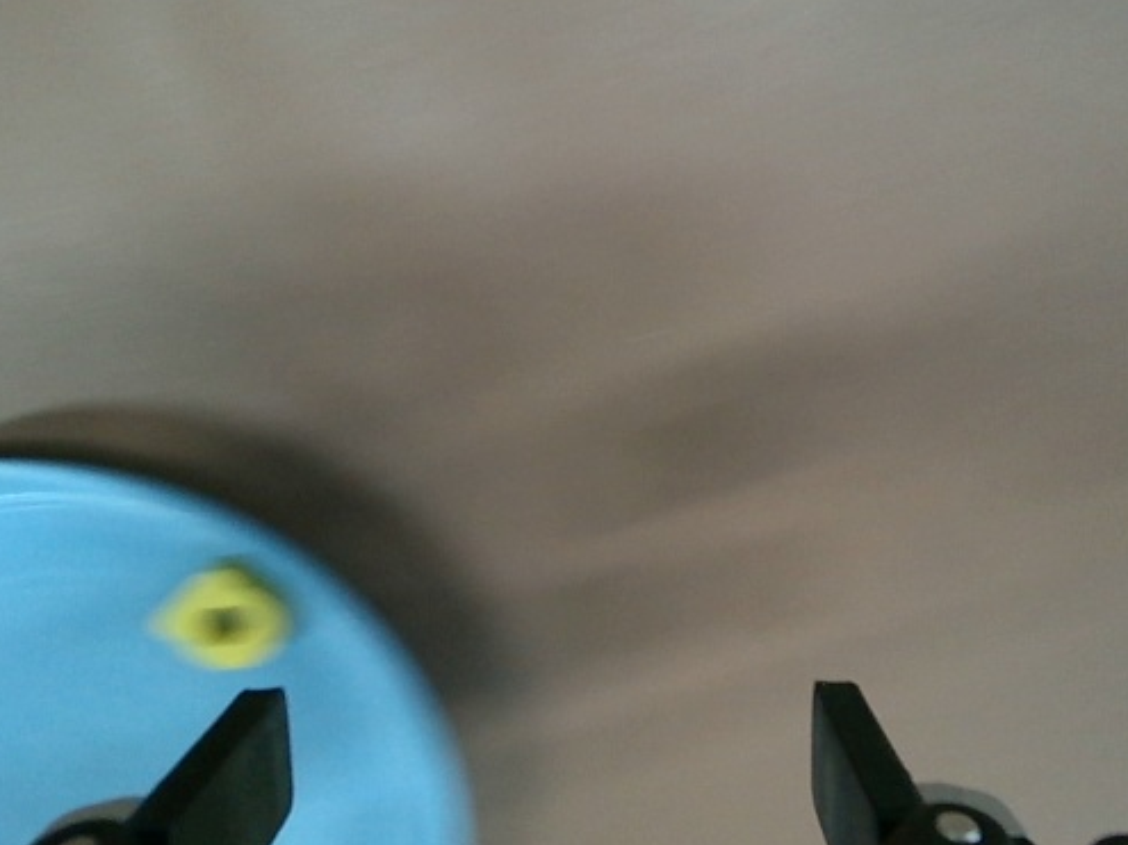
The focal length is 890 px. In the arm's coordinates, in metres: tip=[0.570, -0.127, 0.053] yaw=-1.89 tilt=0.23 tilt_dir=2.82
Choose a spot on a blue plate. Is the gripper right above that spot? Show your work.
Blue plate: pixel (12, 725)
Going straight down, the gripper lands at: (569, 538)
Gap right in the picture ≈ -0.149 m
Gap up in the picture ≈ -0.048 m
Picture right, in the arm's axes = (cos(yaw), sin(yaw)) = (cos(-1.89), sin(-1.89)) = (-0.314, -0.949)
Picture up, in the arm's axes = (-sin(yaw), cos(yaw)) = (0.949, -0.314)
Move = gap right · picture right + gap up · picture up = -0.149 · (-0.314, -0.949) + (-0.048) · (0.949, -0.314) = (0.001, 0.156) m
Target = tip + move = (0.570, -0.127) + (0.001, 0.156) = (0.571, 0.029) m
Length of the move = √(0.001² + 0.156²) = 0.156 m
Lined up (within 0.02 m)? 0.156 ≥ 0.02, so no
